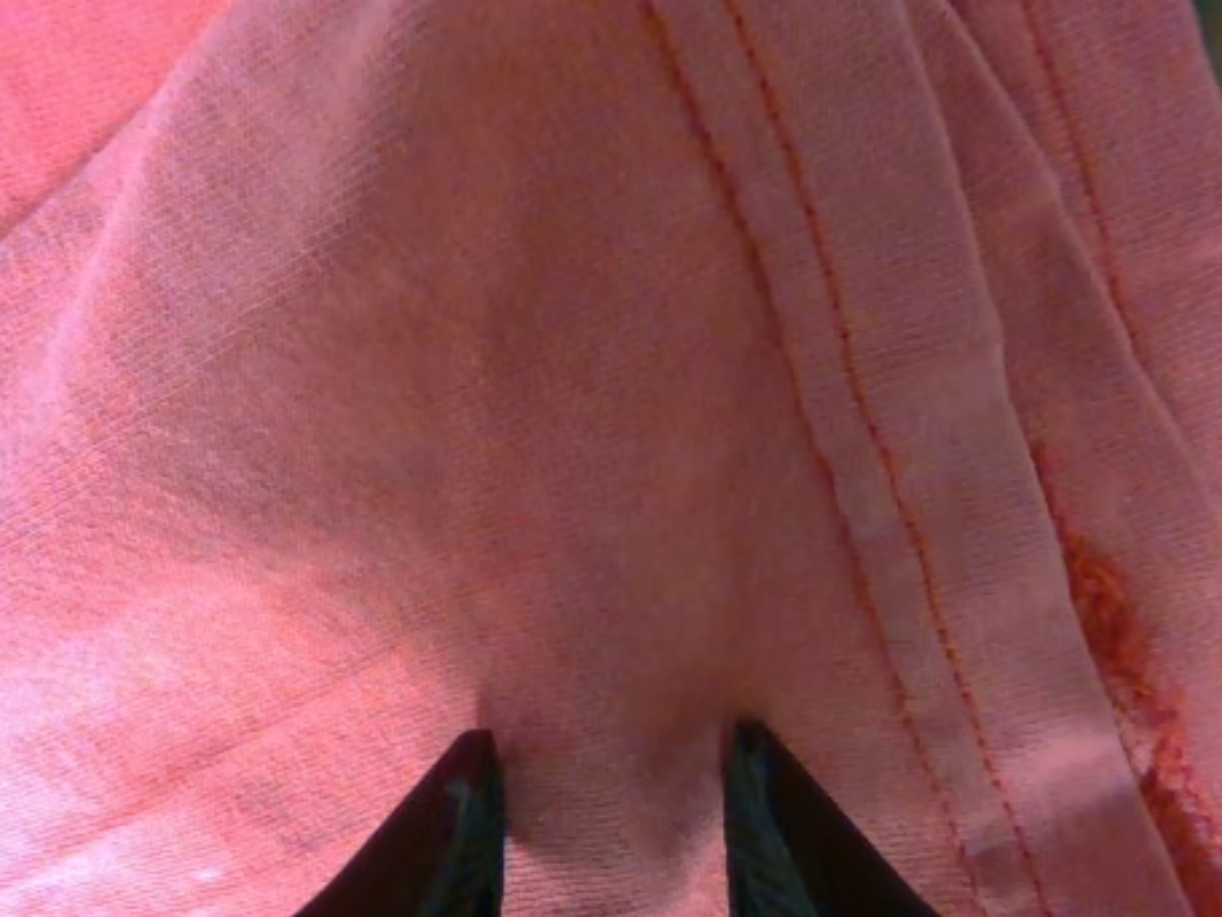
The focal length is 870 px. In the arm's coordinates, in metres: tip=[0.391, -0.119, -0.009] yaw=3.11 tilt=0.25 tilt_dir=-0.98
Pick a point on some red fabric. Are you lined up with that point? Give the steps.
Red fabric: at (593, 376)
Where the gripper would land: (609, 798)
Offset right in the picture ≈ -0.001 m
Offset up in the picture ≈ 0.045 m
Picture right, in the arm's axes = (cos(yaw), sin(yaw)) = (cos(3.11), sin(3.11)) = (-1.000, 0.032)
Picture up, in the arm's axes = (-sin(yaw), cos(yaw)) = (-0.032, -1.000)
Move = offset right * picture right + offset up * picture up = -0.001 * (-1.000, 0.032) + 0.045 * (-0.032, -1.000) = (0.000, -0.045) m
Target = tip + move = (0.391, -0.119) + (0.000, -0.045) = (0.391, -0.164) m
Length of the move = sqrt(0.000^2 + (-0.045)^2) = 0.045 m
Lined up (within 0.02 m)? 0.045 >= 0.02, so no
